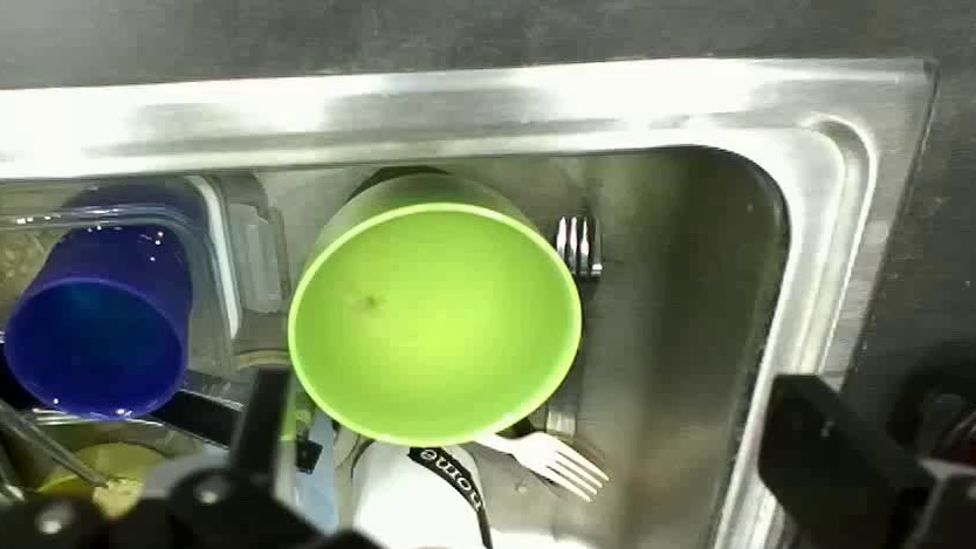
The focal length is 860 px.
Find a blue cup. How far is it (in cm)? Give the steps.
Pixel: (97, 324)
Endpoints: (92, 417), (104, 226)
Size in the image = √((104 - 92)² + (417 - 226)²) = 191 px
Actual size ≈ 9.8 cm
Distance = focal length × actual size / size in the image = 860 × 9.8 / 191 = 44.1 cm
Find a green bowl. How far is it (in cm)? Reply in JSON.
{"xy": [435, 322], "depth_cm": 47.9}
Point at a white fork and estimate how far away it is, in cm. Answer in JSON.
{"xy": [540, 451], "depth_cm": 56.5}
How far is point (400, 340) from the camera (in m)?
0.482
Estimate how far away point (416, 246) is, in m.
0.455
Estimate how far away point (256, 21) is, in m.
0.311
